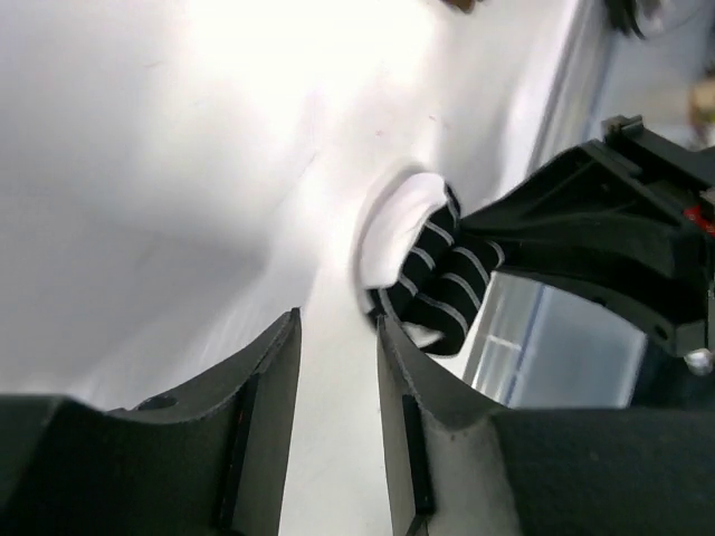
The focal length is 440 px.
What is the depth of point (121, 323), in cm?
14.5
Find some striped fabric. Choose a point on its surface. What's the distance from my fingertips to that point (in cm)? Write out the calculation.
Where the fingertips would meet: at (338, 322), depth ≈ 14.9 cm
Striped fabric: at (438, 290), depth ≈ 22.8 cm
Ahead = object depth − fingertip depth = 22.8 − 14.9 = 7.9 cm
Right of the fingertips ≈ 4.9 cm
Down from the fingertips ≈ -0.7 cm
Total distance = √(ahead² + right² + down²) = √(7.9² + 4.9² + (-0.7)²) = 9.3 cm
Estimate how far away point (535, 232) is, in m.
0.217
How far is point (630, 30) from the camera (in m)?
0.407
